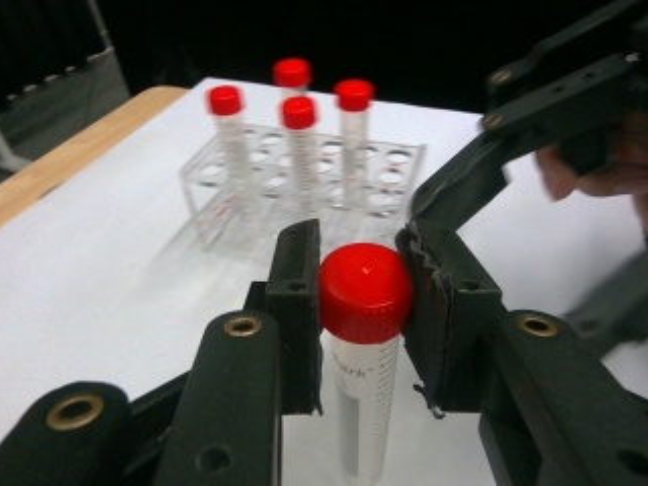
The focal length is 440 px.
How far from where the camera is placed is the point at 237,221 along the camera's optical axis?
12.61 inches

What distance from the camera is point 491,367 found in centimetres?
6.9

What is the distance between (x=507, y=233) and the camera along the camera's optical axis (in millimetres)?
343

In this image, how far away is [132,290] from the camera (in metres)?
0.320

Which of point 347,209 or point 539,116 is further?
point 347,209

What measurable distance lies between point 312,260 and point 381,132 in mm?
397

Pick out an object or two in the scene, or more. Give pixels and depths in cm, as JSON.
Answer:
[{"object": "red-capped tube", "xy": [359, 355], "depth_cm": 9.4}]

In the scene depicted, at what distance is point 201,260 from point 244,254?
3.3cm

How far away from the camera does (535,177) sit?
1.291ft

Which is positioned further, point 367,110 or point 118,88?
point 118,88

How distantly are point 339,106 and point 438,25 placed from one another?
72.0 cm

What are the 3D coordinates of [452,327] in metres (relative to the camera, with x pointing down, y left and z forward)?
(0.014, -0.021, 0.072)

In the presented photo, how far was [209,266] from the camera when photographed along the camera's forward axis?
1.098ft

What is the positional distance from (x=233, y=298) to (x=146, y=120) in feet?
1.146

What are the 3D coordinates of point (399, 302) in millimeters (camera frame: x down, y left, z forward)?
(12, -15, 85)

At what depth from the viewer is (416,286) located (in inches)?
3.43

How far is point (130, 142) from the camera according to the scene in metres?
0.475

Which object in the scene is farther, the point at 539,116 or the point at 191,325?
the point at 191,325
